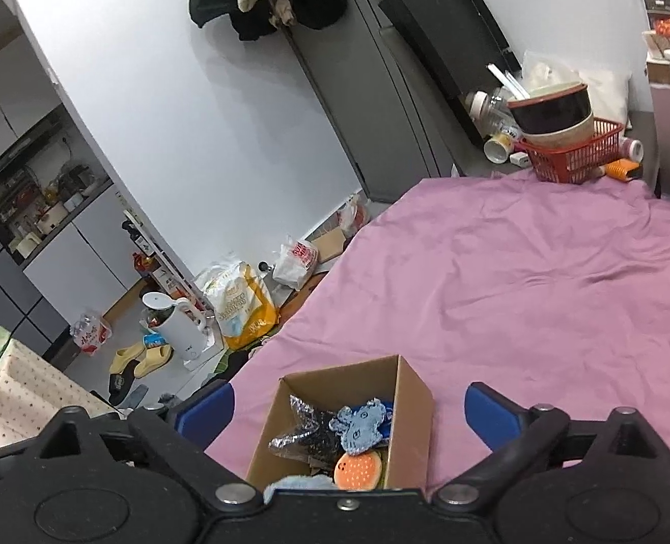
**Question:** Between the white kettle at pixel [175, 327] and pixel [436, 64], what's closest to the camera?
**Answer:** Pixel [436, 64].

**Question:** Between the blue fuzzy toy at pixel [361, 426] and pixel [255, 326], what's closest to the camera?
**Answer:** The blue fuzzy toy at pixel [361, 426].

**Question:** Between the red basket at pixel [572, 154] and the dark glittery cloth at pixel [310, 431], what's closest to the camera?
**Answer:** The dark glittery cloth.

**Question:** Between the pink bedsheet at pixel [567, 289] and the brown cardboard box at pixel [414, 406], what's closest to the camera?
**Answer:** The brown cardboard box.

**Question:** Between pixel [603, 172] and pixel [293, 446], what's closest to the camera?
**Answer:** Pixel [293, 446].

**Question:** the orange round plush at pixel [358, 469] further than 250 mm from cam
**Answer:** Yes.

